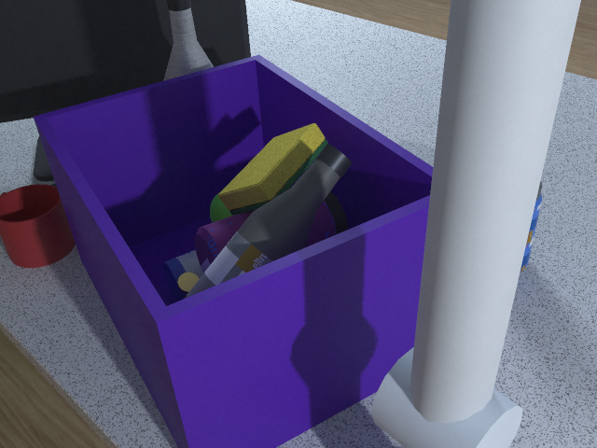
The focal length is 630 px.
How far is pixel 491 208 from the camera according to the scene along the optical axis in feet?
1.010

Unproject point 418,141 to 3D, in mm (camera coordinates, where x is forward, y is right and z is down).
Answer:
(1086, 205, -141)

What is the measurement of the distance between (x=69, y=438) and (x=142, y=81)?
92.3 centimetres

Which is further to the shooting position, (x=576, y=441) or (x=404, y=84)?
(x=404, y=84)

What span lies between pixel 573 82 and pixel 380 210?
29.38 inches

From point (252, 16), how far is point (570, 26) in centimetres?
146.8

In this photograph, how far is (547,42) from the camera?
261 millimetres

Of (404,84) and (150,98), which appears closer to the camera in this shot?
(150,98)

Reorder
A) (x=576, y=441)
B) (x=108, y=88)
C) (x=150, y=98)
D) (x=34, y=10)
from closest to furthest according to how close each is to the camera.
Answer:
(x=576, y=441), (x=150, y=98), (x=34, y=10), (x=108, y=88)

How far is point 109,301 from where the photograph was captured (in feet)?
2.348

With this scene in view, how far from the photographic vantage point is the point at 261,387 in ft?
1.848

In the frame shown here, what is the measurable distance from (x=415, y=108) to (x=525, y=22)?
3.106 feet

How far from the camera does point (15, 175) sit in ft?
3.491

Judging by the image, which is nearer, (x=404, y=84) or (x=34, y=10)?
(x=34, y=10)

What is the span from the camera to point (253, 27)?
61.96 inches

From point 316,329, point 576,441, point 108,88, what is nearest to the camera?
point 316,329

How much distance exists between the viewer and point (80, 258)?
2.828ft

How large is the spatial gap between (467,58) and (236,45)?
85.2cm

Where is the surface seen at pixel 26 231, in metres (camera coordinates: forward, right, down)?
(0.828, -0.355, 0.009)

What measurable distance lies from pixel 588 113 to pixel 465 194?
953 millimetres

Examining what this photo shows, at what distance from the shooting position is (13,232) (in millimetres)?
829

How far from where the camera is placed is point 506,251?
1.067 ft

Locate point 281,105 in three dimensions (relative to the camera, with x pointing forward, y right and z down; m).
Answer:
(0.823, -0.022, -0.154)
